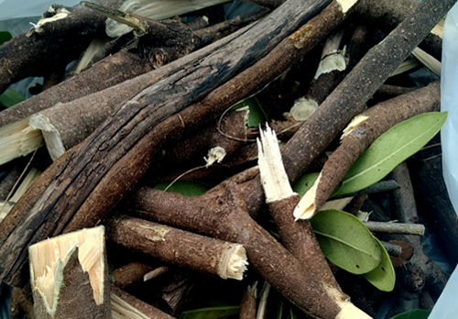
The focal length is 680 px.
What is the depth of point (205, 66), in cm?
47.9
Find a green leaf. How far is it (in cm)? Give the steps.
Location: (391, 150)
Opposite edges: (337, 193), (446, 112)
Apparent size = √((446 - 337)² + (193 - 112)²) = 136 px
Physical size ≈ 9.5 cm
Depth = focal length × physical size / apparent size = 680 × 9.5 / 136 = 47.5 cm
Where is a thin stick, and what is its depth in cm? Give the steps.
Location: (396, 227)
Opposite edges: (365, 225), (424, 230)
Apparent size = √((424 - 365)² + (230 - 225)²) = 59 px
Physical size ≈ 4.2 cm
Depth = focal length × physical size / apparent size = 680 × 4.2 / 59 = 48.4 cm
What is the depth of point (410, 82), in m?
0.61
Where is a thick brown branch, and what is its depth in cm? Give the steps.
Location: (363, 140)
Opposite edges: (295, 212), (436, 82)
Apparent size = √((436 - 295)² + (212 - 82)²) = 192 px
Physical size ≈ 13.6 cm
Depth = focal length × physical size / apparent size = 680 × 13.6 / 192 = 48.2 cm
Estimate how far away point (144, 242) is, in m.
0.45
